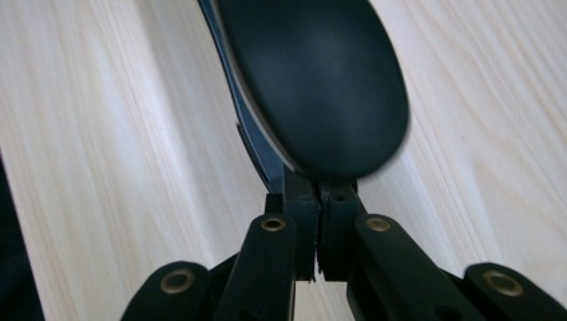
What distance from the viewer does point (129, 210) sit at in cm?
15.7

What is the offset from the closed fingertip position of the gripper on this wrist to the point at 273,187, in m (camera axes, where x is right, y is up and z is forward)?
(-0.014, -0.008, 0.040)

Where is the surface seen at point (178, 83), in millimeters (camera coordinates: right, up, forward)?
(-60, 44, 167)

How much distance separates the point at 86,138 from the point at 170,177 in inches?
2.14

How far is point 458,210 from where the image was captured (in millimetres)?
155

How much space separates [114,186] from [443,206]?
179mm

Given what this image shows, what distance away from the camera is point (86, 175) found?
0.526ft

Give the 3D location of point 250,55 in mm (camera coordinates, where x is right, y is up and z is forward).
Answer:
(-9, 28, 79)

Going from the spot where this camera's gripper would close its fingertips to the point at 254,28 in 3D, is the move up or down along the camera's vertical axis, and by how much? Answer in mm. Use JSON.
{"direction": "up", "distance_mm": 42}

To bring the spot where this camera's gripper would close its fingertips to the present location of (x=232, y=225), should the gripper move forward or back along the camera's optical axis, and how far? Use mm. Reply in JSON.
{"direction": "forward", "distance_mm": 42}

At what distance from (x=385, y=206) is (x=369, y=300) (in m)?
0.096

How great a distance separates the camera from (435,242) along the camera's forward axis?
0.152 meters

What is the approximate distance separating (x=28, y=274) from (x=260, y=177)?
142 mm

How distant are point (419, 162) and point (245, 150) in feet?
0.313

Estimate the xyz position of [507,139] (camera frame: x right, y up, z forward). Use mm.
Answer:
(125, 11, 160)

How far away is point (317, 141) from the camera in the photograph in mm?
81

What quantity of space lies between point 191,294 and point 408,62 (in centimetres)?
16.6

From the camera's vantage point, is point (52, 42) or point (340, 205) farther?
point (52, 42)

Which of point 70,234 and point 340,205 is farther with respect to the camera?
point 70,234

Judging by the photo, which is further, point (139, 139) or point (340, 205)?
point (139, 139)

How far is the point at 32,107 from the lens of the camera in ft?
0.547

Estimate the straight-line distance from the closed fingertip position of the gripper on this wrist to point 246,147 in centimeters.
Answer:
5.8

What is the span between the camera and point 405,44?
16.9cm

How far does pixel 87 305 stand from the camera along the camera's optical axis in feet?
0.492

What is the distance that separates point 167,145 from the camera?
0.531 feet
